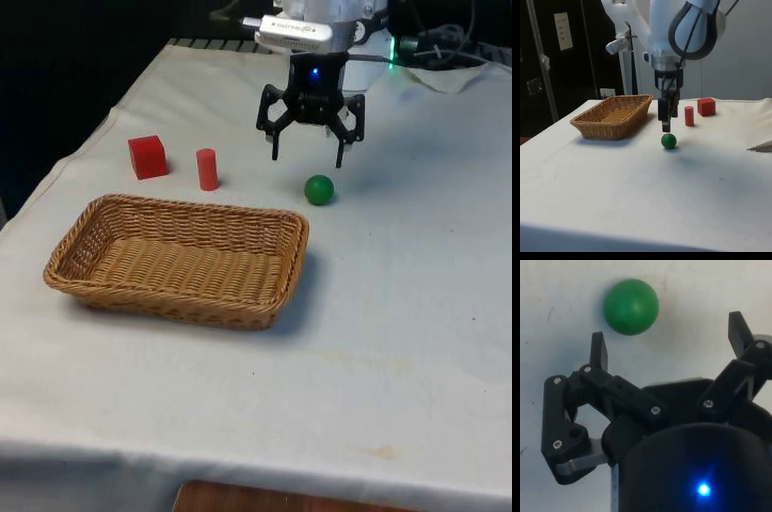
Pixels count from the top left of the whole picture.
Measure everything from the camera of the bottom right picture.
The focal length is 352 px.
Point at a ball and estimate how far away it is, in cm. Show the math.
Pixel: (632, 307)
Edge pixels: (631, 278), (631, 335)
Size in the image = 335 − 278 = 57 px
Actual size ≈ 4.2 cm
Distance from the camera = focal length × actual size / size in the image = 352 × 4.2 / 57 = 25.9 cm
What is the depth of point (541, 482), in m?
0.43
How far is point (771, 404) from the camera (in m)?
0.39
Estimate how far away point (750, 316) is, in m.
0.32
